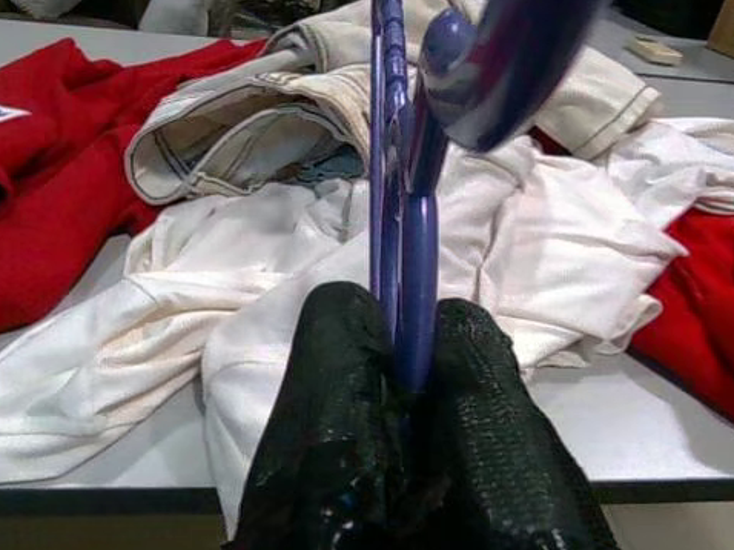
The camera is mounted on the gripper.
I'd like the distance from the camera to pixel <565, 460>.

6.4 centimeters

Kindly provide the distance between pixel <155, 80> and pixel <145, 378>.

36.0 centimeters

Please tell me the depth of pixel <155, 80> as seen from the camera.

52.5 centimeters

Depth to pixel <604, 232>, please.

34.6 centimeters

